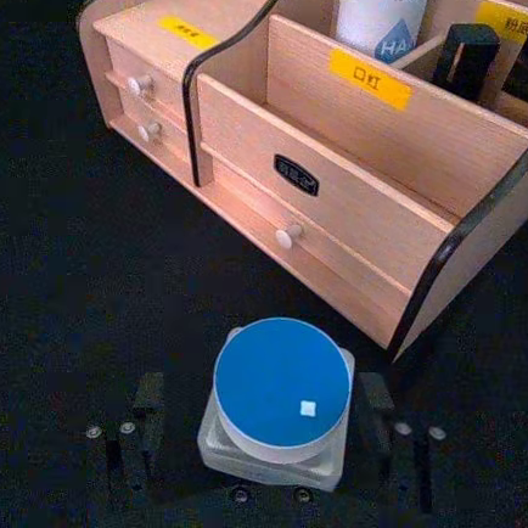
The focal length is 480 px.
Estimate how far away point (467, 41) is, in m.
0.217
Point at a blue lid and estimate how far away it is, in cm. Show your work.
Position in the image: (281, 372)
Edge pixels: (235, 336), (330, 430)
Apparent size = √((330 − 235)² + (430 − 336)²) = 134 px
Real size ≈ 4.9 cm
Depth = focal length × real size / apparent size = 480 × 4.9 / 134 = 17.6 cm
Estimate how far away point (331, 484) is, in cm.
17.5
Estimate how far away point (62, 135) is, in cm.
37.8
